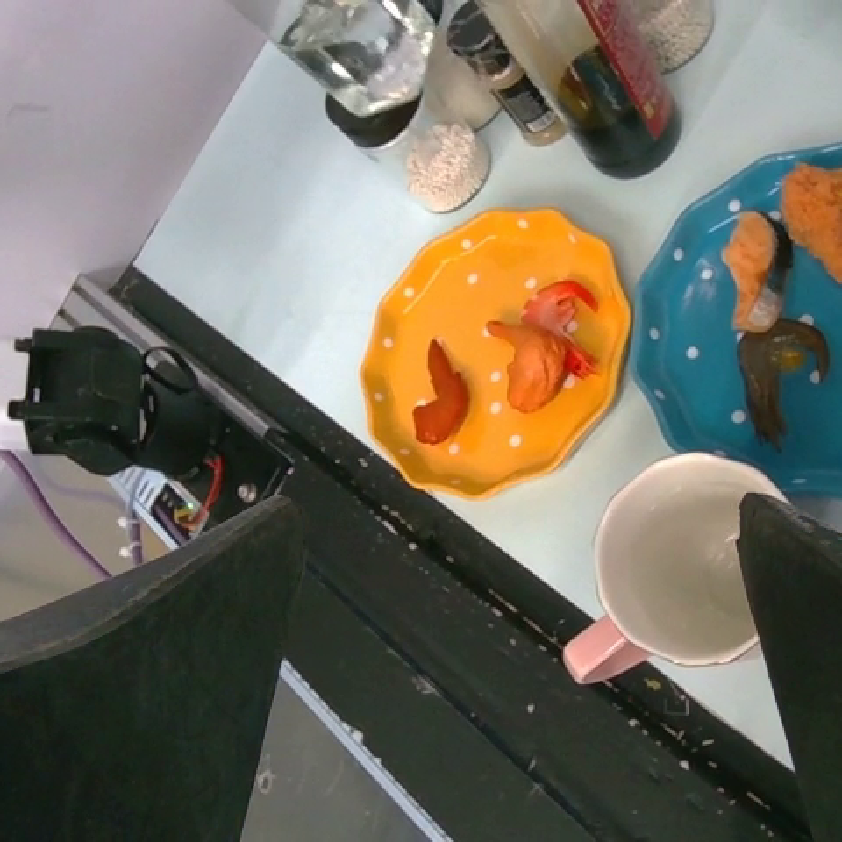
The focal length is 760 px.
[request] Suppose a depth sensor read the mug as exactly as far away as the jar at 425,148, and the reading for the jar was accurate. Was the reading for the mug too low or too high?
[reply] too high
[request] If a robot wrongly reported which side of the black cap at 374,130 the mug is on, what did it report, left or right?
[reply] left
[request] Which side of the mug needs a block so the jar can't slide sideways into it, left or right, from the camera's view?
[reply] left
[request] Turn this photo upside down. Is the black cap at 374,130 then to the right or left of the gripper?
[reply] right
